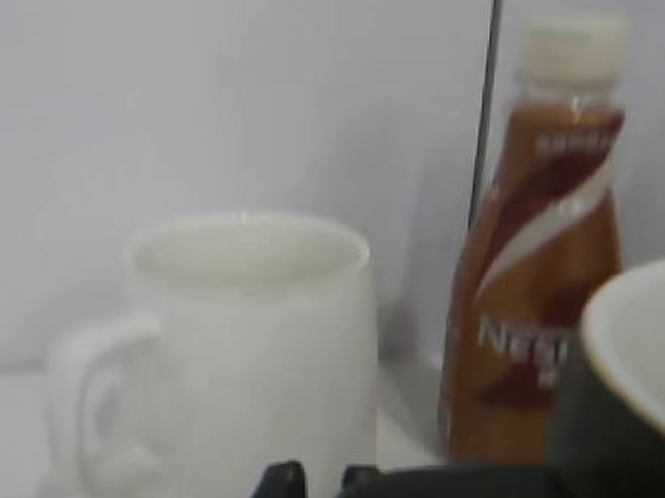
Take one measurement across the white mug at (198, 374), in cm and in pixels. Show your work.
Real span ≈ 10.7 cm
Opposite edges: (48, 372), (376, 377)
Apparent span = sqrt((376 - 48)^2 + (377 - 372)^2) = 328 px
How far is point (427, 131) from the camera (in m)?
0.321
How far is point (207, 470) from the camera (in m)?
0.224
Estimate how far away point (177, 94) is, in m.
0.302
